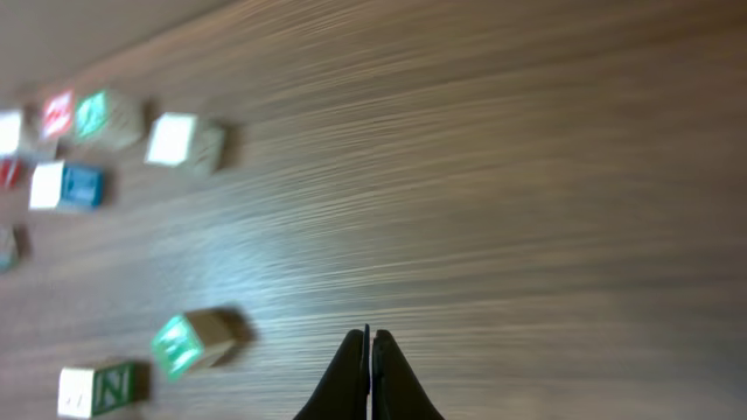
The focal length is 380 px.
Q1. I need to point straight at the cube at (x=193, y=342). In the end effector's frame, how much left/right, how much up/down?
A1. Shift 10.3 centimetres left and 9.0 centimetres down.

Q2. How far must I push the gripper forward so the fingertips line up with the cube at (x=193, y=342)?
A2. Something like 9.3 centimetres.

